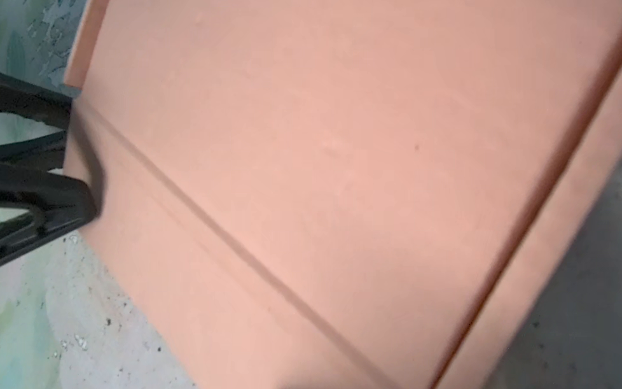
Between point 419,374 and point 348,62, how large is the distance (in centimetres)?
5.8

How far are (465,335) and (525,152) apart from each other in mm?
31

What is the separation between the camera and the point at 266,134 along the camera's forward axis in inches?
3.98

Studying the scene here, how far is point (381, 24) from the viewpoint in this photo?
0.269 feet

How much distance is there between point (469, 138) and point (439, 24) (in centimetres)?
2.0

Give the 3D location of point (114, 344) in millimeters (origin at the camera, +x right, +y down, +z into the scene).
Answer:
(-84, 61, 203)

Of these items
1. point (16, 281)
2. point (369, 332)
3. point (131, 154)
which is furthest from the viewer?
point (16, 281)

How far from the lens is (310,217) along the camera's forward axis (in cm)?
9.2

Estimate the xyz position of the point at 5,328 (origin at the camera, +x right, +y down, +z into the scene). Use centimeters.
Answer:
(-16.6, 6.9, 26.2)

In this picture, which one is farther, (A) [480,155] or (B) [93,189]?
(B) [93,189]

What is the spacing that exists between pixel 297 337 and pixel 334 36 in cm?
6.0

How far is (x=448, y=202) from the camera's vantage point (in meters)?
0.073

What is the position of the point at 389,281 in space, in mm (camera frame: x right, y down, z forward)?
(15, 15, 80)

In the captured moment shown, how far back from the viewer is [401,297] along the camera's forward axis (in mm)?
79

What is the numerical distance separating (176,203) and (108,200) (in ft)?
0.116

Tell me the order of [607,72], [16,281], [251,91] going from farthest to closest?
[16,281]
[251,91]
[607,72]

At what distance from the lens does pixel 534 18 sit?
65 mm

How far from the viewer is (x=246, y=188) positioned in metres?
0.105

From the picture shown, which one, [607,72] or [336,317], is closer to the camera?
[607,72]

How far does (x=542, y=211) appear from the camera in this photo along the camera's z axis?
0.210ft

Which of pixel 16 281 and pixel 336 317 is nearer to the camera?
pixel 336 317

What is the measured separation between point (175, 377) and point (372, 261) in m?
0.128

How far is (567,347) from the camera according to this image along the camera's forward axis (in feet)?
0.320
